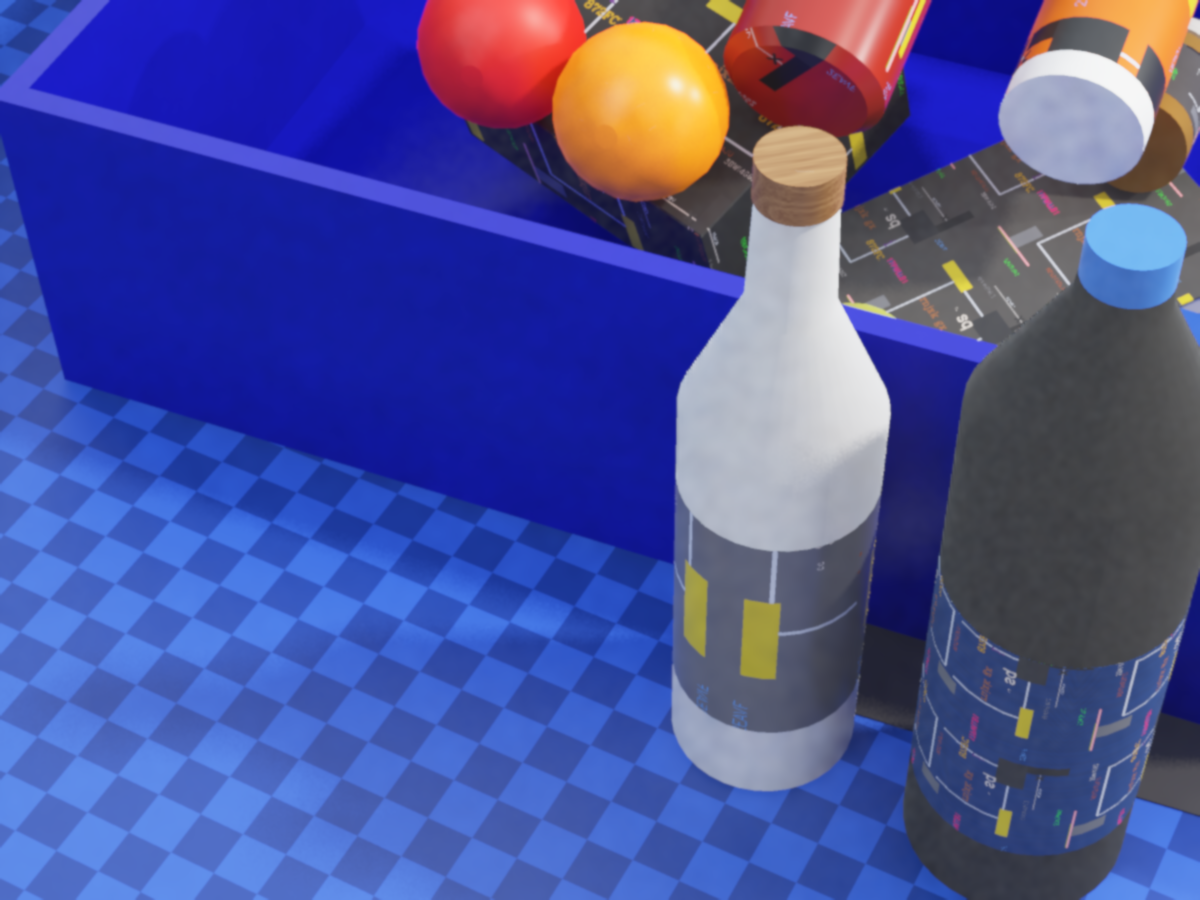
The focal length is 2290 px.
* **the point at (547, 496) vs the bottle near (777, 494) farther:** the point at (547, 496)
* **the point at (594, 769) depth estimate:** 93.8 cm
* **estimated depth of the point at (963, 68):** 124.5 cm
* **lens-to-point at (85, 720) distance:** 95.8 cm
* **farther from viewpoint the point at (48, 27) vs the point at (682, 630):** the point at (48, 27)
